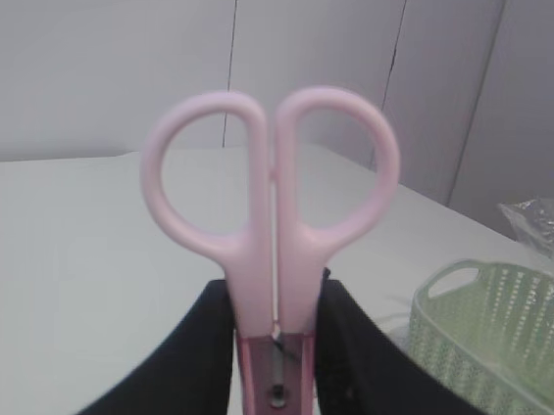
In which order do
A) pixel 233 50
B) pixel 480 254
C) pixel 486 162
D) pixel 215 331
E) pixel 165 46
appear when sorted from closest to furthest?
pixel 215 331 → pixel 480 254 → pixel 165 46 → pixel 233 50 → pixel 486 162

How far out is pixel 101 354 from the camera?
386mm

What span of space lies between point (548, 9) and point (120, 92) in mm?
952

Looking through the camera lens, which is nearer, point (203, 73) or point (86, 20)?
point (86, 20)

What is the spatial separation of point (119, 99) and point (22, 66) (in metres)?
0.150

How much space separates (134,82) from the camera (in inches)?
31.53

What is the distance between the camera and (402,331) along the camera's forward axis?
1.538 ft

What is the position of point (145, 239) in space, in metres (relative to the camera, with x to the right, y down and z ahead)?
(-0.153, 0.037, 0.562)

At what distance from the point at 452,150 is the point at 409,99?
0.247 metres

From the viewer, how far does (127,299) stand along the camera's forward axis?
0.455 metres

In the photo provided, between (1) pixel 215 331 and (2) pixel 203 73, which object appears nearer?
(1) pixel 215 331

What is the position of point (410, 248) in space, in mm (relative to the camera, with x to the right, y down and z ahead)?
(173, 53, 636)

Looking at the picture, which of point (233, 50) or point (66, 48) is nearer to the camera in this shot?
point (66, 48)

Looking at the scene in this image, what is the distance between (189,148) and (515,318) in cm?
63.9

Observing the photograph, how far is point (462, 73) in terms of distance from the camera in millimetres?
1210

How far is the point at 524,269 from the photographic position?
408mm

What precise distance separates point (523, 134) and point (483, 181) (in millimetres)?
163

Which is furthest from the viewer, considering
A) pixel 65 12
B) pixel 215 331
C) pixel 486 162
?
pixel 486 162

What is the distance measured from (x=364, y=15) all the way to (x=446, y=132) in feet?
1.422

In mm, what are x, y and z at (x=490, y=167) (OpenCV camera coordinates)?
(552, -104, 1266)

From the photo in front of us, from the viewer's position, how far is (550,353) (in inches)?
15.65

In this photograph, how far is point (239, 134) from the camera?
0.949 metres

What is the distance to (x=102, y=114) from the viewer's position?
0.795m
